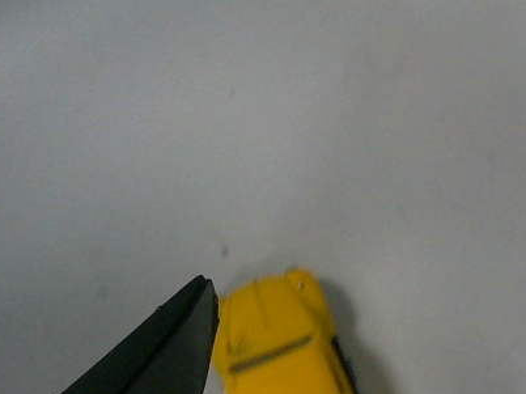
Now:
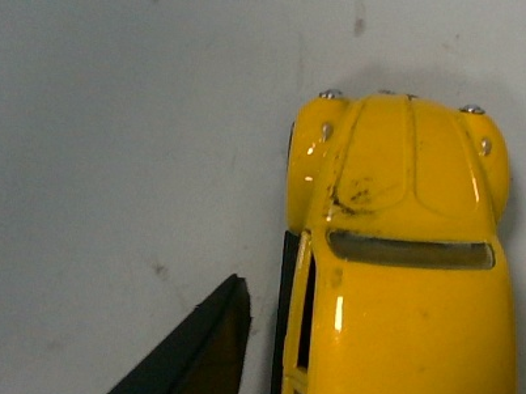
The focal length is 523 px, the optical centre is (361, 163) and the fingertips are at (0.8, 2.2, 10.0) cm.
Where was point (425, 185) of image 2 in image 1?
[272, 320]
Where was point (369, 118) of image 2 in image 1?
[236, 301]
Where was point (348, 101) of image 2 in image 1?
[224, 298]
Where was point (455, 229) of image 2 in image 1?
[293, 333]
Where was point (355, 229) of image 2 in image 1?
[243, 360]
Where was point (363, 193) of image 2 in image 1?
[242, 339]
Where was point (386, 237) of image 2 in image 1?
[259, 356]
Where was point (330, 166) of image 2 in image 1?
[224, 333]
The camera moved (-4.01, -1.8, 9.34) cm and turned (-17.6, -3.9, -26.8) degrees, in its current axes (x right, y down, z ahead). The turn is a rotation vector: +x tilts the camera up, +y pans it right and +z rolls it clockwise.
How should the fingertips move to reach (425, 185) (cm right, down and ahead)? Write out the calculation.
In image 1: (272, 320)
Lens distortion: small
Corrected for the turn = (272, 320) rotated by (17.6, 3.9, 26.8) degrees = (287, 114)
Parallax in x = 287 - 425 = -138 px
Pixels from centre = 287 - 361 = -74 px
Depth = (focal length * move right - pixels from centre * move ahead) / parallax = (523 * (-4.01) - (-74) * 9.34) / (-138) = (-2097.23 - (-691.16)) / (-138) = -1406.07 / (-138) = 10.2 cm
Right of the camera = (x - centre x) * depth / focal length = (425 - 361) * 10.2 / 523 = 1.2 cm
Down from the camera = (y - centre y) * depth / focal length = (185 - 163) * 10.2 / 523 = 0.4 cm
From the fingertips = (right, down, depth) - fingertips = (1.2, 0.4, 10.2) - (0.8, 2.2, 10.0) = (0.4, -1.8, 0.2) cm
Would closing now pinch that exact spot? maybe
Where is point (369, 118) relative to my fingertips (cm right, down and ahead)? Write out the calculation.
In image 1: (236, 301)
Lens distortion: small
Corrected for the turn = (236, 301) rotated by (17.6, 3.9, 26.8) degrees = (263, 82)
Parallax in x = 263 - 369 = -106 px
Pixels from centre = 263 - 361 = -98 px
Depth = (focal length * move right - pixels from centre * move ahead) / parallax = (523 * (-4.01) - (-98) * 9.34) / (-106) = (-2097.23 - (-915.32)) / (-106) = -1181.91 / (-106) = 11.2 cm
Right of the camera = (x - centre x) * depth / focal length = (369 - 361) * 11.2 / 523 = 0.2 cm
Down from the camera = (y - centre y) * depth / focal length = (118 - 163) * 11.2 / 523 = -1.0 cm
From the fingertips = (right, down, depth) - fingertips = (0.2, -1.0, 11.2) - (0.8, 2.2, 10.0) = (-0.6, -3.2, 1.2) cm
Would closing now pinch that exact spot? no
